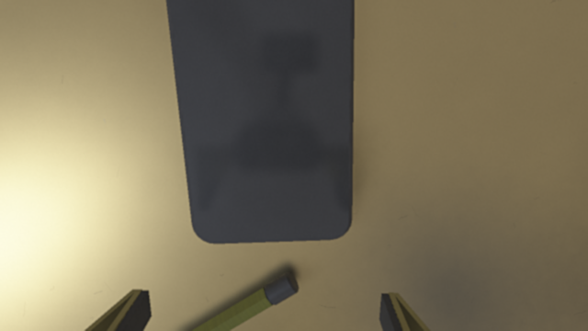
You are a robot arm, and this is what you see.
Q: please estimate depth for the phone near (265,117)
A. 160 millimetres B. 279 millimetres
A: A.
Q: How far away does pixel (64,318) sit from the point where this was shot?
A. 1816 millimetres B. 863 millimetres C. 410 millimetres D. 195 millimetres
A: D.
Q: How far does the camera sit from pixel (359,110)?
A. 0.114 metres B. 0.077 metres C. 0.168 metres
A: C.
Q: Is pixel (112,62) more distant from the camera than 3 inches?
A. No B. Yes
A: B.
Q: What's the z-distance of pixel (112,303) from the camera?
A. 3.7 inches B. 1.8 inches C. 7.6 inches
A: C.
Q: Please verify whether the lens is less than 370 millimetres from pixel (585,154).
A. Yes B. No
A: A.
